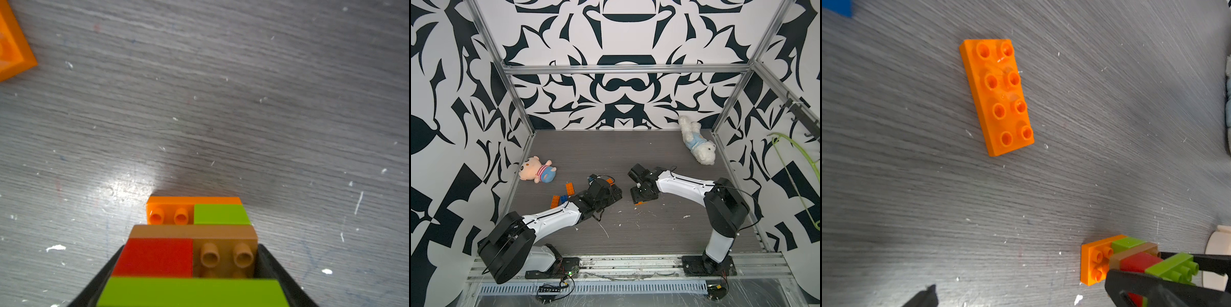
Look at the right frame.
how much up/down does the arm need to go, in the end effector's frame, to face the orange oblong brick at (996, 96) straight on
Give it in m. 0.066 up
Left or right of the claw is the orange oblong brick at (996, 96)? left
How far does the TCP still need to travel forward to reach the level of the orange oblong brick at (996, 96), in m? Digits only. 0.082
